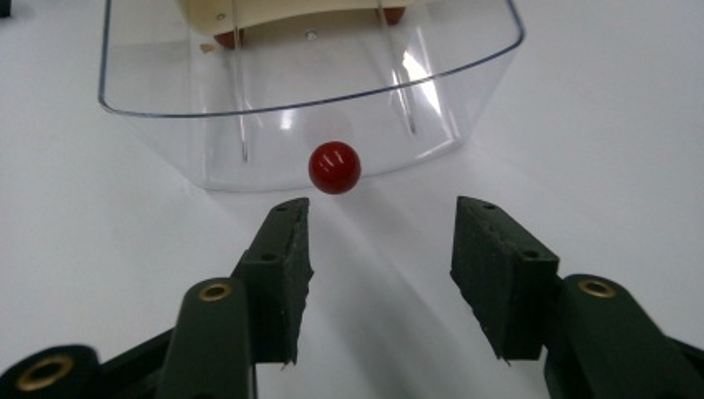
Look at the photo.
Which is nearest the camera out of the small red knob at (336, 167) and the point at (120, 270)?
The small red knob at (336, 167) is closer.

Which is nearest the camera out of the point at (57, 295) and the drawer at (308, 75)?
The point at (57, 295) is closer.

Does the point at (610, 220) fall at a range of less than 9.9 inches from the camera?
yes

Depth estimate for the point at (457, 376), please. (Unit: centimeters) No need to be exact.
11 centimeters, roughly.

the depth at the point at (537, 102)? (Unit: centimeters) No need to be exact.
Depth: 17 centimeters.

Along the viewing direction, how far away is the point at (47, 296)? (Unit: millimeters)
Depth: 133 millimeters.

